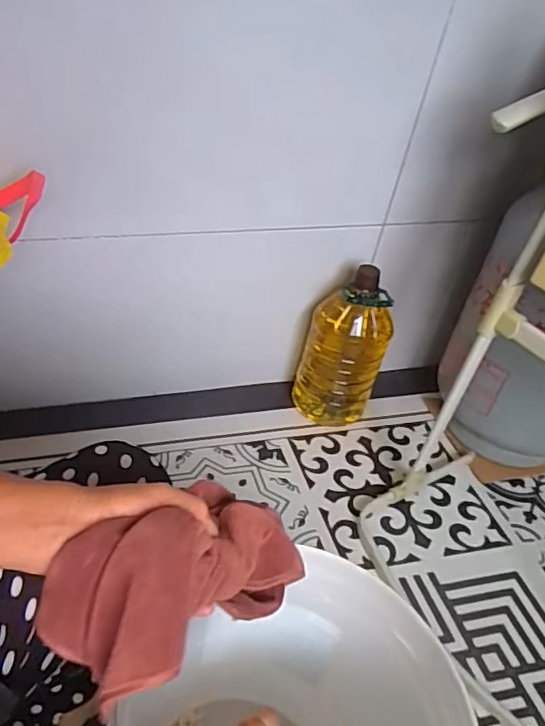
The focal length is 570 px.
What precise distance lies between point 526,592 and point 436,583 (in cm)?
14.8

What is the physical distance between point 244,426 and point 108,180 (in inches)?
22.25

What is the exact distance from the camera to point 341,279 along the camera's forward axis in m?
1.194

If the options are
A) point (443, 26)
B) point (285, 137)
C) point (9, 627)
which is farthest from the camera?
point (285, 137)

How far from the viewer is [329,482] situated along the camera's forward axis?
45.18 inches

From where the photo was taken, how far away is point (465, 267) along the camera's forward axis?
1.222 meters

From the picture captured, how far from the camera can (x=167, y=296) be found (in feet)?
3.621

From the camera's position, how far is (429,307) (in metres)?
1.282

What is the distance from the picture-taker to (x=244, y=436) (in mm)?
1193

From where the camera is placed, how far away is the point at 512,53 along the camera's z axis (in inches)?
40.38

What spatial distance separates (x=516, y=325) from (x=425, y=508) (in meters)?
0.432

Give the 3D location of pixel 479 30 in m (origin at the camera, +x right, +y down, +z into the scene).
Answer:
(0.321, -0.535, 0.972)

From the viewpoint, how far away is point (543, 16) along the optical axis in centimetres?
96.4

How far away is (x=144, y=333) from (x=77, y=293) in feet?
0.561

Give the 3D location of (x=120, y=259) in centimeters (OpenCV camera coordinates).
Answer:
(-27.8, -18.8, 99.9)

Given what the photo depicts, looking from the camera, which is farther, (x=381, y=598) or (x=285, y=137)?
(x=285, y=137)

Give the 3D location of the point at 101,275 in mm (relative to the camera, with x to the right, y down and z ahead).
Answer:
(-318, -162, 1013)

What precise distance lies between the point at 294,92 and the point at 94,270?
457 mm

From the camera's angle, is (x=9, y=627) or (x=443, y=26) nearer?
(x=9, y=627)

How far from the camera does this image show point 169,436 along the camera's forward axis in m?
1.163

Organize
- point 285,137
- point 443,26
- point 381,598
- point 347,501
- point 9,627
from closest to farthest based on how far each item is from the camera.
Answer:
point 9,627, point 381,598, point 443,26, point 285,137, point 347,501

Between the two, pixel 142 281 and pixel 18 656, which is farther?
pixel 142 281

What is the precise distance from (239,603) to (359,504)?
0.668 meters
